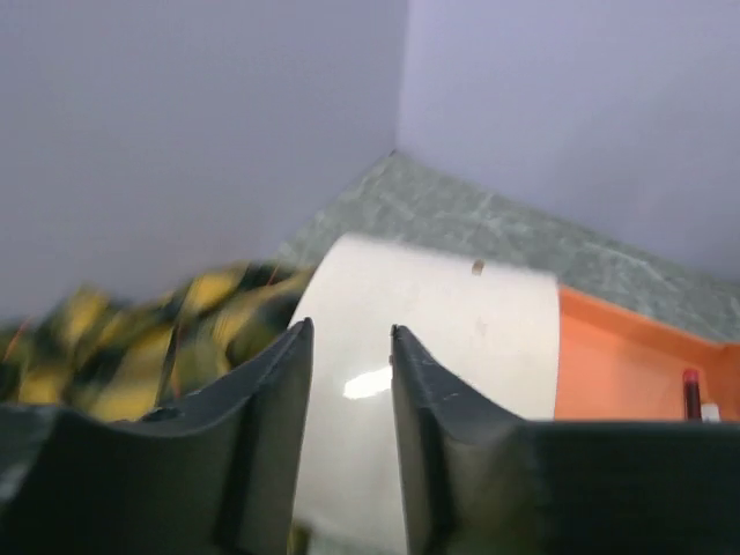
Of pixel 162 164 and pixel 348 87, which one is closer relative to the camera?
pixel 162 164

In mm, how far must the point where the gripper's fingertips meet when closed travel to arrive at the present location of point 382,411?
139

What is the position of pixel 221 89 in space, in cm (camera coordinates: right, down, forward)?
(-15.8, -20.5, 48.4)

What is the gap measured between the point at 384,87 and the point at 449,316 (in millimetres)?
597

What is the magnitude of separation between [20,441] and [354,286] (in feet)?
0.887

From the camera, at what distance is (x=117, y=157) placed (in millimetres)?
416

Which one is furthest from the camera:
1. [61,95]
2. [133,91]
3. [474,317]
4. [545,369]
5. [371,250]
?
[133,91]

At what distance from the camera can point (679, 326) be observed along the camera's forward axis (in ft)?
2.054

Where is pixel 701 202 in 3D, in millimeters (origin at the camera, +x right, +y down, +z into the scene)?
(502, -117, 675)

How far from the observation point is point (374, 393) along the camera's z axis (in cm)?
27.5

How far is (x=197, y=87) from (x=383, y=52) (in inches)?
14.87

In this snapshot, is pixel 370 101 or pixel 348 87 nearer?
pixel 348 87

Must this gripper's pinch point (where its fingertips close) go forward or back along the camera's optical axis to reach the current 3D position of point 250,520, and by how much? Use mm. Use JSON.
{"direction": "back", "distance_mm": 68}

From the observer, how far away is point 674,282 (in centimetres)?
68.7

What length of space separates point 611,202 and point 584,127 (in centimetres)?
13.5

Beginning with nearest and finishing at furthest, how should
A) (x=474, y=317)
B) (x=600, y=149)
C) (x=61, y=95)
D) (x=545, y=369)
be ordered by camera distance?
(x=545, y=369) < (x=474, y=317) < (x=61, y=95) < (x=600, y=149)

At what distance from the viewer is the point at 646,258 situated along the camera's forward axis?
0.722 meters

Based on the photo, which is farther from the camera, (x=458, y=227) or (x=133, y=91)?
(x=458, y=227)

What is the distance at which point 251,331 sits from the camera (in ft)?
1.506

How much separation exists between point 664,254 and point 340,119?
57.8 centimetres

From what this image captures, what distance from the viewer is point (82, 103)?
37.0 cm

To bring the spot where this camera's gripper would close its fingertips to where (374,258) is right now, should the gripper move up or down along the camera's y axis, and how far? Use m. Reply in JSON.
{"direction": "up", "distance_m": 0.033}

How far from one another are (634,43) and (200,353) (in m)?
0.672

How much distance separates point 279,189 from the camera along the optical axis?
0.643m

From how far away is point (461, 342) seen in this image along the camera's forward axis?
0.942ft

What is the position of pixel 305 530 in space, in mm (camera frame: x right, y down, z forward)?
(-56, 225, 405)

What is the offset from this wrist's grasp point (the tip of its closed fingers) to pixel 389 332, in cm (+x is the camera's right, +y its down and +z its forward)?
(1.9, 1.5, 13.7)
